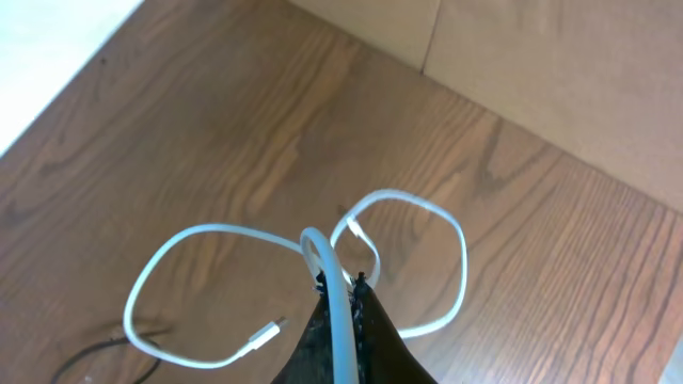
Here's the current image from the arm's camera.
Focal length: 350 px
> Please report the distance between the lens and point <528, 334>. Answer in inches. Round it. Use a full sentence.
The distance from the camera to point <528, 334> is 14 inches.
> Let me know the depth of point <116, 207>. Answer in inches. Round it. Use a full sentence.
In camera coordinates, point <116, 207> has a depth of 17 inches.
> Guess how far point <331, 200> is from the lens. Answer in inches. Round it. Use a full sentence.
The camera depth at point <331, 200> is 17 inches.
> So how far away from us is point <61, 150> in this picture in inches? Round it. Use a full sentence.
Point <61, 150> appears at a camera distance of 18 inches.
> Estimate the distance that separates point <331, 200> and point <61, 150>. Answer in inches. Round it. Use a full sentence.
Point <331, 200> and point <61, 150> are 15 inches apart.
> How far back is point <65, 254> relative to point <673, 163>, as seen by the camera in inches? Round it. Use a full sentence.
Point <65, 254> is farther from the camera than point <673, 163> by 4 inches.
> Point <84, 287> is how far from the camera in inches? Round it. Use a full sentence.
Measured from the camera, point <84, 287> is 17 inches away.
